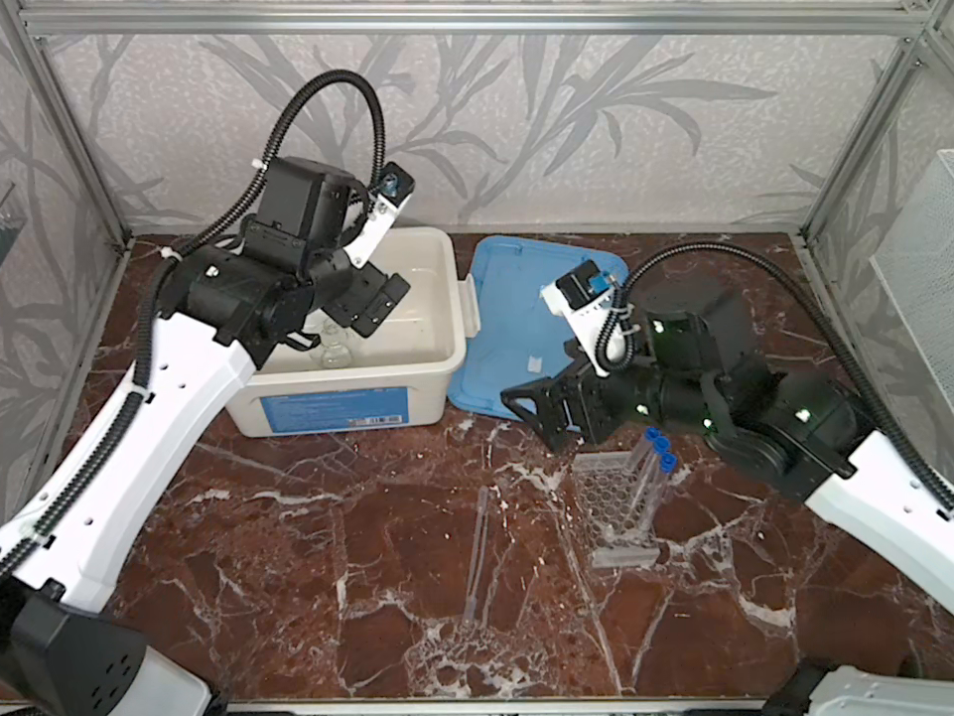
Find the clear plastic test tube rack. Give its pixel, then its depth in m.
(622, 524), 0.894 m
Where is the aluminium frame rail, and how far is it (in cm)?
(37, 20), 95.5 cm
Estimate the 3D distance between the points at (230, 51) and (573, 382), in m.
0.708
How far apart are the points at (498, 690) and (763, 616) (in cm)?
32.0
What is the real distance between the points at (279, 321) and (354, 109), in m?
0.661
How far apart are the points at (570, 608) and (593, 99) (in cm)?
70.6
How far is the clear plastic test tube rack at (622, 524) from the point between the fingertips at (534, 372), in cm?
30.4
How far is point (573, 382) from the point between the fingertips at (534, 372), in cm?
10.7
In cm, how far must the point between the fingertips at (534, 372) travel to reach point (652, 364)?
14.2
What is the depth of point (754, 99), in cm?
109.9
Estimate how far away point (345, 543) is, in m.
0.900
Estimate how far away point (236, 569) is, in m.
0.876
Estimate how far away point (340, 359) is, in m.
1.036
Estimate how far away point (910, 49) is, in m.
0.991
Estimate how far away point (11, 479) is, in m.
0.977
